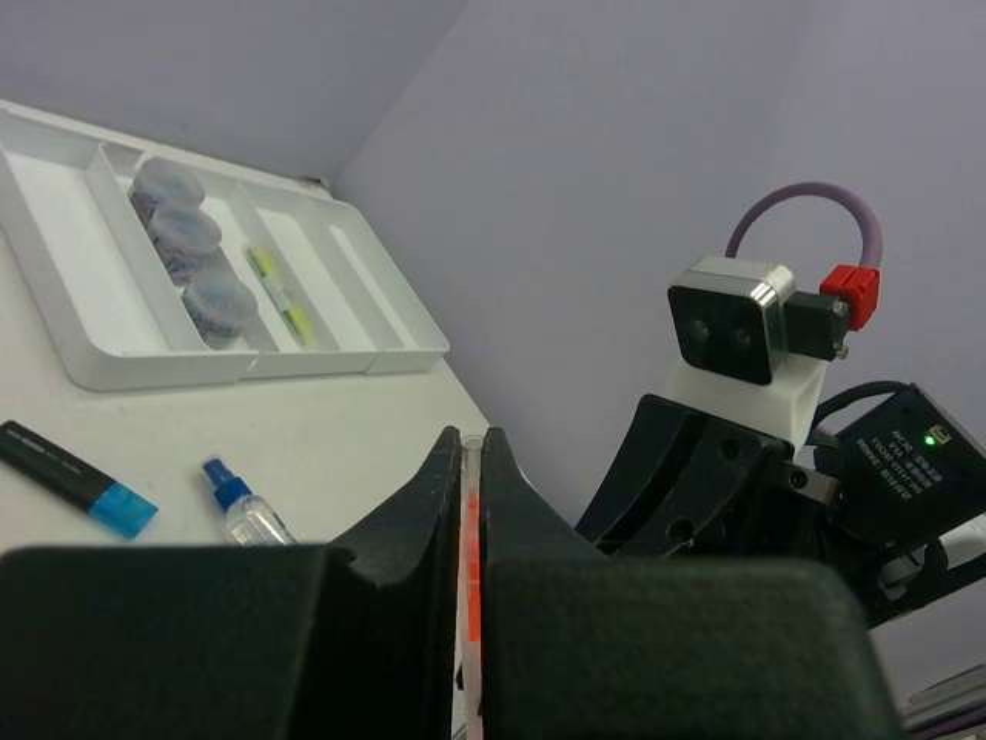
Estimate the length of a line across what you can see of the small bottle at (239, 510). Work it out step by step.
Physical size ≈ 2.6 cm
Edges: (226, 521), (256, 497)
Size in pixels = √((256 - 226)² + (521 - 497)²) = 38 px
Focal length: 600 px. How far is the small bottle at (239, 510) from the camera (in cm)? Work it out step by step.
Depth = focal length · physical size / size in pixels = 600 · 2.6 / 38 = 41.1 cm
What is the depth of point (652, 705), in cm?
3.1
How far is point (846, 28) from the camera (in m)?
0.643
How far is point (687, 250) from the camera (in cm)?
73.4
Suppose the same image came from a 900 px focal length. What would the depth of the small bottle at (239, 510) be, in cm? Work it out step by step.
Depth = focal length · physical size / size in pixels = 900 · 2.6 / 38 = 61.6 cm
